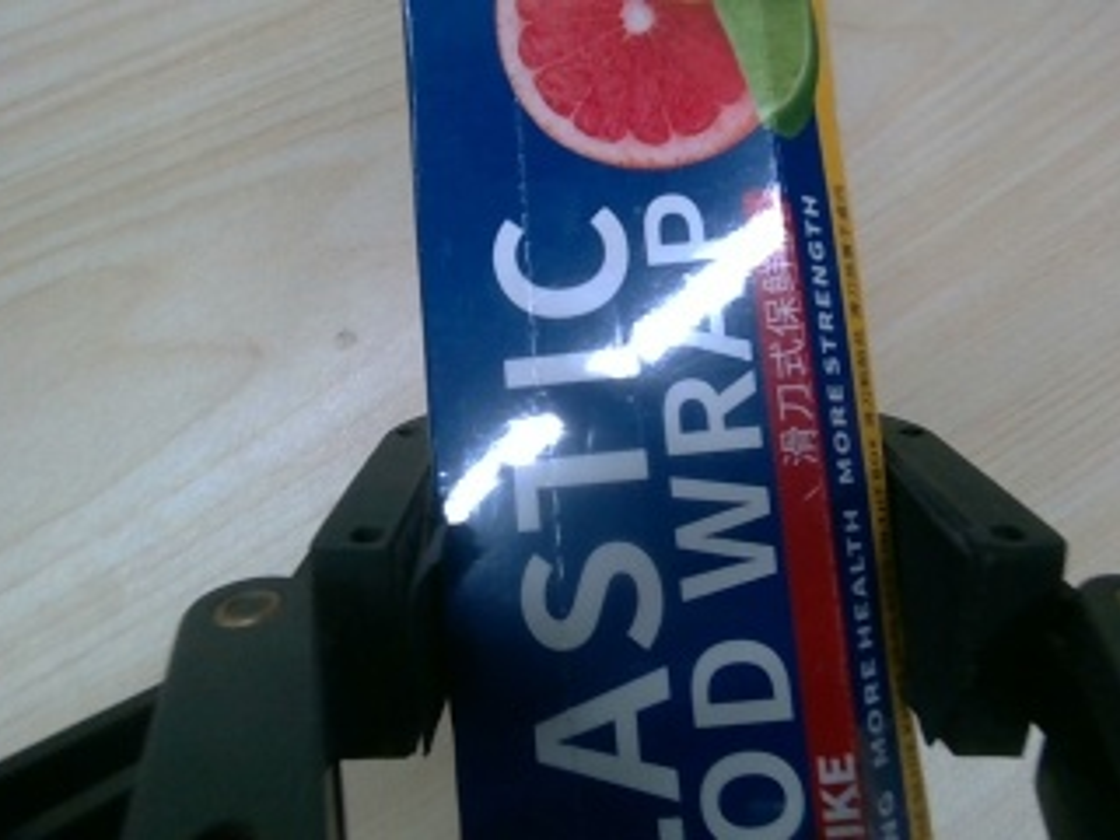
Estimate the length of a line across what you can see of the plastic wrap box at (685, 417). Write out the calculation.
Physical span: about 4.1 cm
Endpoints: (430, 437), (866, 403)
Span in pixels = sqrt((866 - 430)^2 + (437 - 403)^2) = 437 px
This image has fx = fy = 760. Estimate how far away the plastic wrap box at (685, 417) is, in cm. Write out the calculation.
Depth = focal length * physical span / span in pixels = 760 * 4.1 / 437 = 7.1 cm
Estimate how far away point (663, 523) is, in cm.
7.0
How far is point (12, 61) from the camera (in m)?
0.13
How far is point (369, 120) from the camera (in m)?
0.13
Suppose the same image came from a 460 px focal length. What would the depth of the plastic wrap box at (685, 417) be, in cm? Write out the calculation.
Depth = focal length * physical span / span in pixels = 460 * 4.1 / 437 = 4.3 cm
